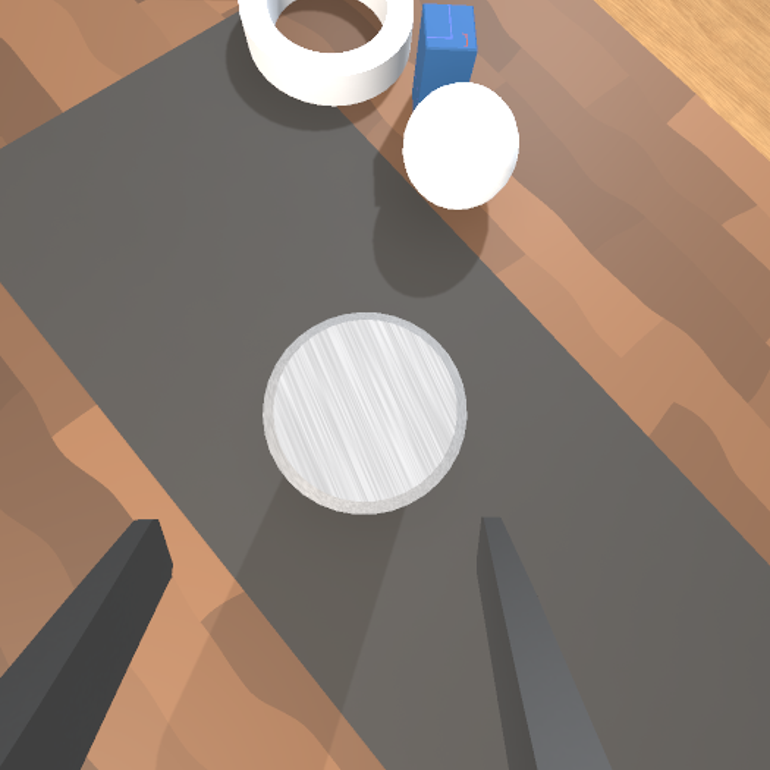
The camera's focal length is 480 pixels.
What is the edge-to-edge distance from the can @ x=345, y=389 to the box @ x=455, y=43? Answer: 170 mm
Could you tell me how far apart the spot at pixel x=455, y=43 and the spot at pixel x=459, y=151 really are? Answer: 63 mm
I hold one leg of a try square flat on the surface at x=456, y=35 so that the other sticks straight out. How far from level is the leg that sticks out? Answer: 90°
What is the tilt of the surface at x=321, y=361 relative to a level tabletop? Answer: 0°
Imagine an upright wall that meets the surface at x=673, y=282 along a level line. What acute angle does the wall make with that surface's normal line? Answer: 0°
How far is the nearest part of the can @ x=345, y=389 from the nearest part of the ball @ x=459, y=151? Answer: 105 mm
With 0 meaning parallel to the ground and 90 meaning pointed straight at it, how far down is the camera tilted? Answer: 79°
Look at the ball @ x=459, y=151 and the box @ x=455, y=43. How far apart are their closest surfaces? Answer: 5 mm
